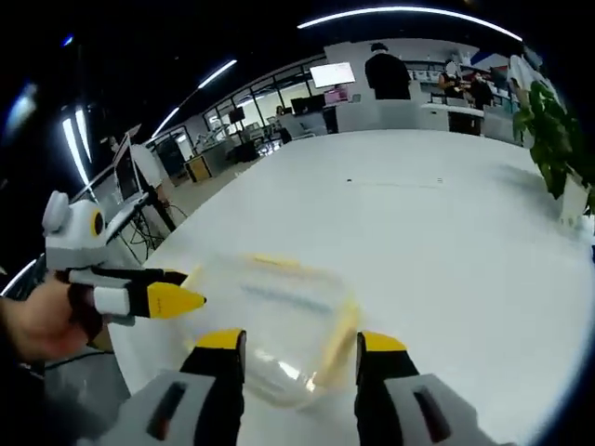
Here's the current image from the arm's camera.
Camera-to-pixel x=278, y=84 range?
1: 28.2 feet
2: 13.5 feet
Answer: 2
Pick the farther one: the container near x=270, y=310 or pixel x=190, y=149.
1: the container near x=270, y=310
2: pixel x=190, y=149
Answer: 2
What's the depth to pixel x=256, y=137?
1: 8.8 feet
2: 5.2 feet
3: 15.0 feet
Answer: 3
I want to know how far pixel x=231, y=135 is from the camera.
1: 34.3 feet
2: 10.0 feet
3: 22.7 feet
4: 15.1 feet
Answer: 4
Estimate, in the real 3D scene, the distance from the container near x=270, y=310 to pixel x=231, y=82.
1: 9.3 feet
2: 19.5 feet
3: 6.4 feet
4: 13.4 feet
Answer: 2
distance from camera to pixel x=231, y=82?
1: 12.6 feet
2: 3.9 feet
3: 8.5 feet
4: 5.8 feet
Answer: 1
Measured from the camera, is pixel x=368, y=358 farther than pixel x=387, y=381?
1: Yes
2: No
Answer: 1
